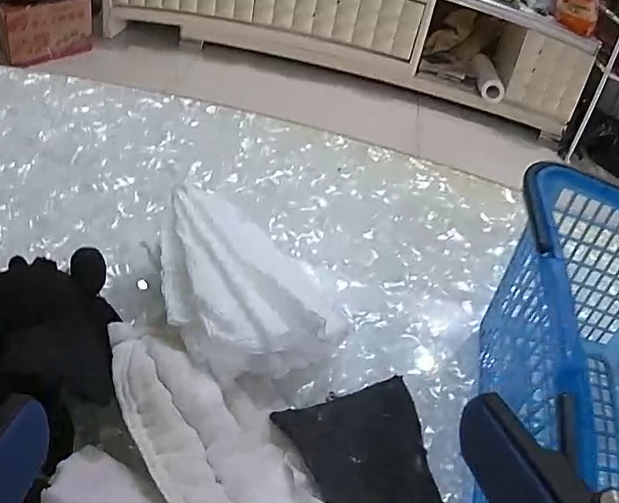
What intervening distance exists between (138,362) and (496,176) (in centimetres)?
131.6

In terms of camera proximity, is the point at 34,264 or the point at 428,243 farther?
the point at 428,243

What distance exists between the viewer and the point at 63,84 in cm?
50.5

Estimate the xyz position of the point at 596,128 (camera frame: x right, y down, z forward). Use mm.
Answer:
(1054, -441, 1529)

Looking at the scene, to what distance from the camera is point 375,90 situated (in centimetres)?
159.0

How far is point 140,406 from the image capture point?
0.744 feet

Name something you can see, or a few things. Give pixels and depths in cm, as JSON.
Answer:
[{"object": "black cloth", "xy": [364, 456], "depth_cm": 25.0}, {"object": "cream TV cabinet", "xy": [333, 6], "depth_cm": 143.4}, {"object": "cardboard box", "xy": [44, 25], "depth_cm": 133.6}]

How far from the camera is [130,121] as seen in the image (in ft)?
1.536

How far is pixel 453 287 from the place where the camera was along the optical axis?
381 millimetres

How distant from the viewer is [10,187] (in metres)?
0.370

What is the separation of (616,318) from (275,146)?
347 mm

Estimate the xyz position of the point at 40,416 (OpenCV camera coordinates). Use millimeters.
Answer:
(-60, 38, 95)

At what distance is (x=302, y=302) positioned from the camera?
269 millimetres

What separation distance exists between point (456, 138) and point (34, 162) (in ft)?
4.296

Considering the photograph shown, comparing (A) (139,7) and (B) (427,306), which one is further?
(A) (139,7)

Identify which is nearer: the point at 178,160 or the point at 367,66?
the point at 178,160

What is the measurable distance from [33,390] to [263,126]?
36.5 centimetres

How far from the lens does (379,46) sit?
4.942 feet
